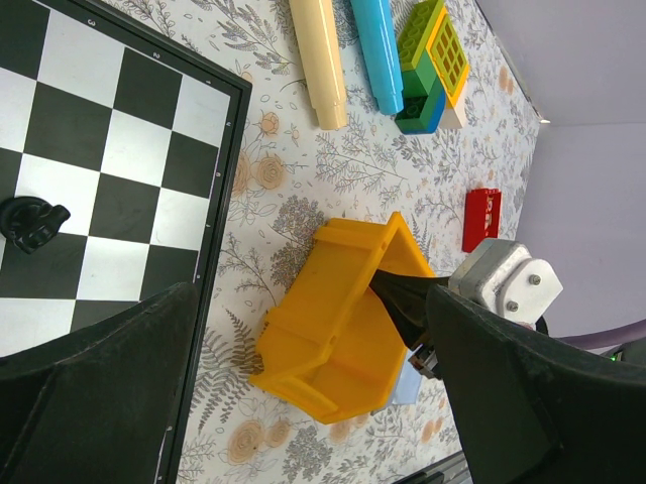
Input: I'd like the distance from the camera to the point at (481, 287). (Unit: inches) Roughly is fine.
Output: Approx. 8 inches.
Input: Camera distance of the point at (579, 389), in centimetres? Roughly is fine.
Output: Approx. 6 centimetres.
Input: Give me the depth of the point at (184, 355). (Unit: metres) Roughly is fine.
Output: Approx. 0.14 metres.
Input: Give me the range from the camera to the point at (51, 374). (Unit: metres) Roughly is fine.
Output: Approx. 0.07 metres.
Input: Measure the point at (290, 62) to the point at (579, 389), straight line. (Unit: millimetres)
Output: Approx. 322 millimetres.
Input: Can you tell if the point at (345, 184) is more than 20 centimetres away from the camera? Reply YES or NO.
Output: YES.
